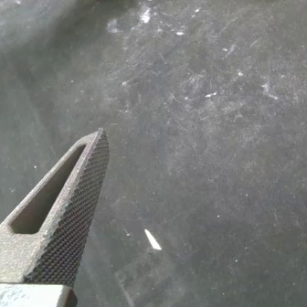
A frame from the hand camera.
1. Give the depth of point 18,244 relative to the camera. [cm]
8.6 centimeters.
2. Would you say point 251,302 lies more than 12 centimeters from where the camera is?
Yes.
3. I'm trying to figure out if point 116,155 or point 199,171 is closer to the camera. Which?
Point 199,171.
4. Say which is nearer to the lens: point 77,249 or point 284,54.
Point 77,249.
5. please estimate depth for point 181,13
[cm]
35.9 centimeters.
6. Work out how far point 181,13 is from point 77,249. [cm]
33.2 centimeters.
